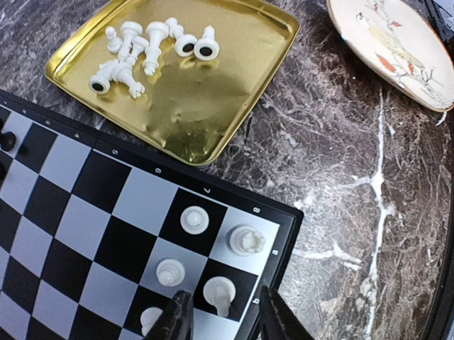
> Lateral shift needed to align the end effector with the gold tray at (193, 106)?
0.023 metres left
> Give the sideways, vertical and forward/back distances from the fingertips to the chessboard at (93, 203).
0.081 metres left / 0.014 metres up / 0.052 metres forward
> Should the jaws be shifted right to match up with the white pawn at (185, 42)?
no
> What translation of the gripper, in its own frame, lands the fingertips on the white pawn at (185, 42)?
0.030 metres left / 0.108 metres up / 0.130 metres forward
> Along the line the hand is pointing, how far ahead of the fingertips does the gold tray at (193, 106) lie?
0.113 metres
